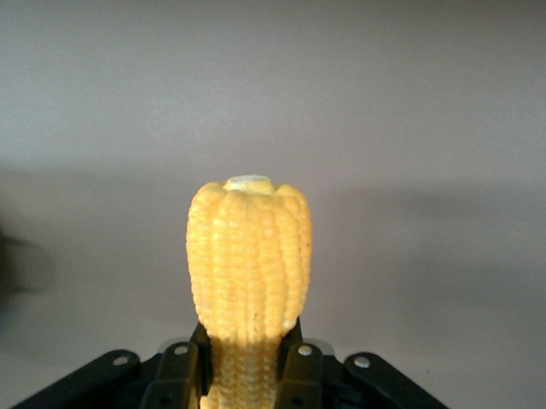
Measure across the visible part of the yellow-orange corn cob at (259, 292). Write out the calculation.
Real size ≈ 4.3 cm
Opposite edges: (192, 292), (306, 292)
Size in the image = 306 − 192 = 114 px
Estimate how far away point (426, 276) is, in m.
0.325
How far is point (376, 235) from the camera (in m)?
0.328
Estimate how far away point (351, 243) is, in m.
0.334
